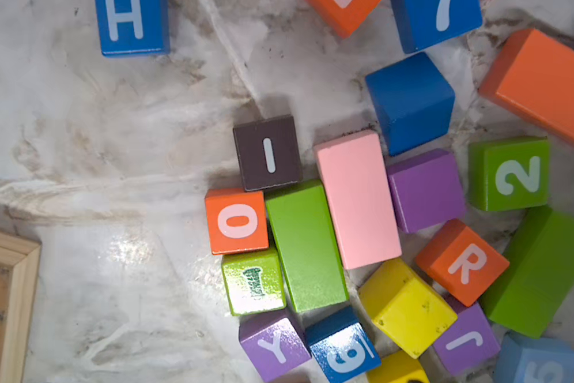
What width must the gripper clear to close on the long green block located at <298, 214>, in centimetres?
Roughly 2.8 centimetres.
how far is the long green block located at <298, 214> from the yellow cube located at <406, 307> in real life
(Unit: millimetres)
About 64 millimetres.
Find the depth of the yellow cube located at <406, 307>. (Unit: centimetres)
The yellow cube located at <406, 307> sits about 18.2 centimetres away.
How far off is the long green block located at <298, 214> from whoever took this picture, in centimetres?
I'd say 18.9 centimetres.
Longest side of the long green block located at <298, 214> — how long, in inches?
around 2.4 inches
